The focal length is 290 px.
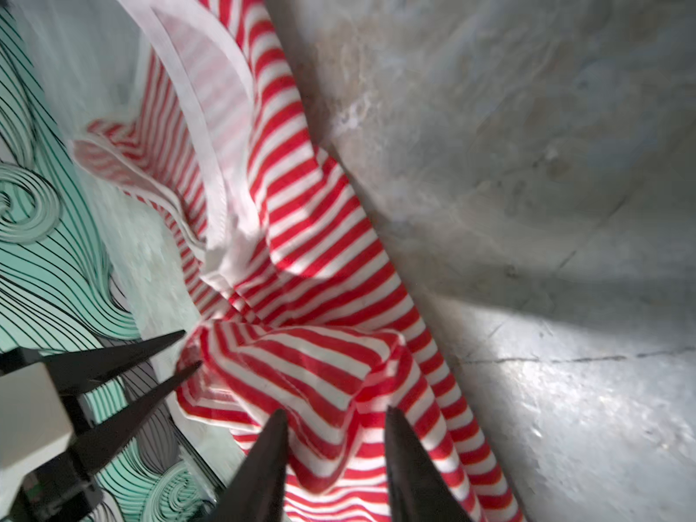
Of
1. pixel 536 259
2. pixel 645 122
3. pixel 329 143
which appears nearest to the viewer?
pixel 645 122

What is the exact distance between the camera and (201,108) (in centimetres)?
14.6

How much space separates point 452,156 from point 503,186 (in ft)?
0.056

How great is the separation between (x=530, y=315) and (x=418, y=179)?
0.178 feet

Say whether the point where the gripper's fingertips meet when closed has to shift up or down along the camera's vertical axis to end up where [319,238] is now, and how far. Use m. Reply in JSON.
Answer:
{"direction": "up", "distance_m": 0.058}

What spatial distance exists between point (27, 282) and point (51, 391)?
0.449m

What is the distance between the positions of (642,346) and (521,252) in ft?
0.118

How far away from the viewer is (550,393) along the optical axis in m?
0.100

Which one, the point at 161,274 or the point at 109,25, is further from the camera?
the point at 161,274

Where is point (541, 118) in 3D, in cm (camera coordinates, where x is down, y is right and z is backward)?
(-3.4, 4.9, -7.7)

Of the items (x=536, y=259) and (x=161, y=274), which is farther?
(x=161, y=274)

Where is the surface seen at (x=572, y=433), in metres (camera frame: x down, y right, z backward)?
(0.053, 0.074, -0.101)

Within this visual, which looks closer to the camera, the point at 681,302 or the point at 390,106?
the point at 681,302

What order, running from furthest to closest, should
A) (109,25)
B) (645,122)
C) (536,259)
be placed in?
(109,25) > (536,259) > (645,122)

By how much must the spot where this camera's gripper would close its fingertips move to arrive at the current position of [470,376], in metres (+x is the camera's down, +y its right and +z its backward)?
(-0.007, 0.053, -0.023)

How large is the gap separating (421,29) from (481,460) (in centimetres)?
14.2

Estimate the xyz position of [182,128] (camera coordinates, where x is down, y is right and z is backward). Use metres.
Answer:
(-0.078, -0.103, -0.176)

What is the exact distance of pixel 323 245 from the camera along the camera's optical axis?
12.2 cm

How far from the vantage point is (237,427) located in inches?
5.88

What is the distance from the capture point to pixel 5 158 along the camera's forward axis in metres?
0.404

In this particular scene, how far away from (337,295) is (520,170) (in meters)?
0.076

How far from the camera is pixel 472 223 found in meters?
0.097

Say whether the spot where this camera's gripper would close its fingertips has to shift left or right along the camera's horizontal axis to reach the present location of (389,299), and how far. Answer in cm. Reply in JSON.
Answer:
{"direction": "right", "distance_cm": 2.2}

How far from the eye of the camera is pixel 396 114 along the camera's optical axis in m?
0.099

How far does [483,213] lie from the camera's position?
0.307 feet

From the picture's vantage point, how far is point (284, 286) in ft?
0.449

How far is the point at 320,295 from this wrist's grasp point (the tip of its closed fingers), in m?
0.049
